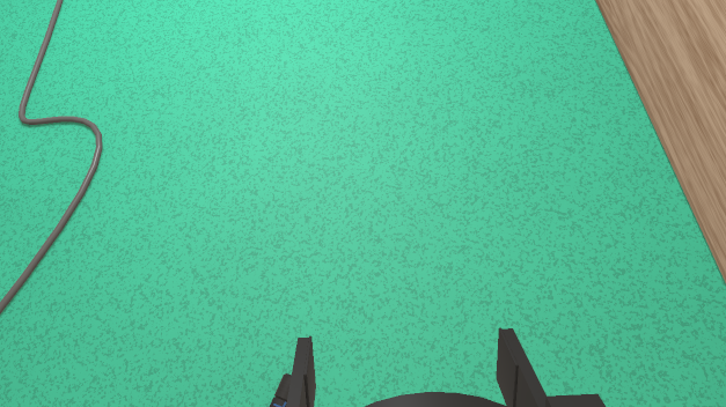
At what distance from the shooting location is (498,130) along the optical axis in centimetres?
33.9

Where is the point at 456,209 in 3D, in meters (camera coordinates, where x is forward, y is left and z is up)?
(0.316, -0.055, -0.004)

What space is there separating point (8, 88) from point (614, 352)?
17.85 inches

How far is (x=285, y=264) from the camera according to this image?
31.3 centimetres

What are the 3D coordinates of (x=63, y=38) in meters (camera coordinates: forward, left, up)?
(0.433, 0.241, 0.133)

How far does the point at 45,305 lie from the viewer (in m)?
0.320

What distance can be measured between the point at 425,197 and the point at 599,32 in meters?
0.173

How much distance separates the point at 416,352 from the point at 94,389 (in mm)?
175

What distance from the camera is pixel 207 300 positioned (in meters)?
0.308

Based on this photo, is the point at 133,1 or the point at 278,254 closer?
the point at 278,254

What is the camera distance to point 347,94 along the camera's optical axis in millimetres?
369

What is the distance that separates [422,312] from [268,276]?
0.091 m

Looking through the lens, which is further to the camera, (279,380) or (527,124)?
(527,124)

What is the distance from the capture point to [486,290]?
0.952 feet

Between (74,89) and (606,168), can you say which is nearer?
(606,168)

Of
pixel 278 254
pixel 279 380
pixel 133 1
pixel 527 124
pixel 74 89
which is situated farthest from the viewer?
pixel 133 1

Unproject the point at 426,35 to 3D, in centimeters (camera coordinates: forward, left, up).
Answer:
(38.6, -4.6, 12.1)

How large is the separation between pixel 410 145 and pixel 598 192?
11.5cm

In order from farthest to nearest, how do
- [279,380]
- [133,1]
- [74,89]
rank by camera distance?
[133,1] → [74,89] → [279,380]

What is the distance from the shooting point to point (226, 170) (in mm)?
351

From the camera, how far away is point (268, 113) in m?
0.369

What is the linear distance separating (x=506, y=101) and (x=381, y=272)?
0.142 meters

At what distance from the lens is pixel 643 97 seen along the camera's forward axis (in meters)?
0.560
